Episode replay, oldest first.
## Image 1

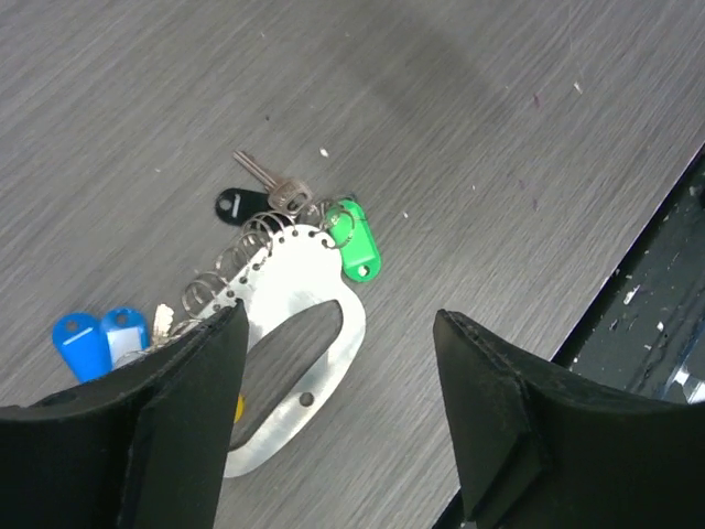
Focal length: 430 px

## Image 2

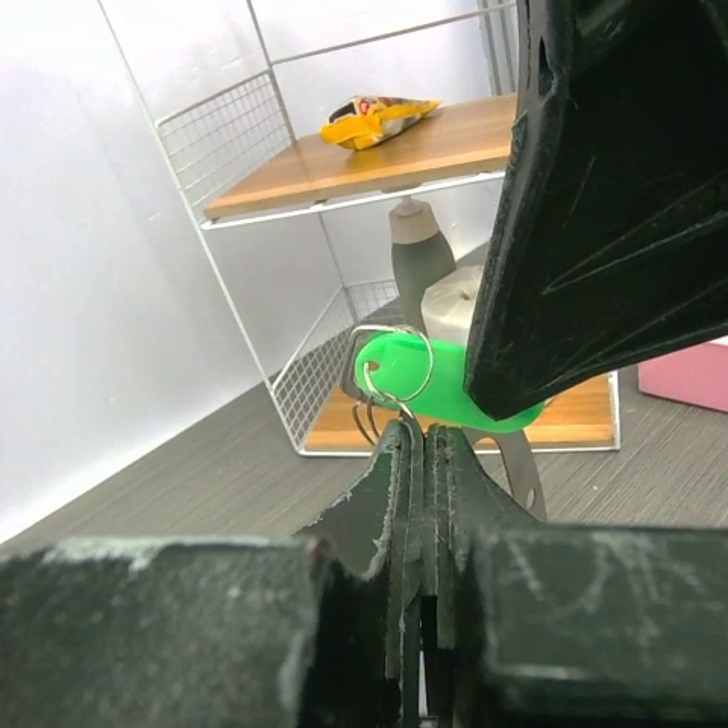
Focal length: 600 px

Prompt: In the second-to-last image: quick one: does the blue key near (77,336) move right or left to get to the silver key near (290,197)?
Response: Right.

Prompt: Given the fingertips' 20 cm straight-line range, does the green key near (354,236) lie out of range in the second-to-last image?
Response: No.

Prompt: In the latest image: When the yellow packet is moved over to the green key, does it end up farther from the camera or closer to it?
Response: Closer.

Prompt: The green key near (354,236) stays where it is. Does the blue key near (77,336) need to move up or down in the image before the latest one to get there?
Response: Up.

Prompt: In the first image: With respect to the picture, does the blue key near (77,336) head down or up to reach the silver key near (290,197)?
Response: Up.

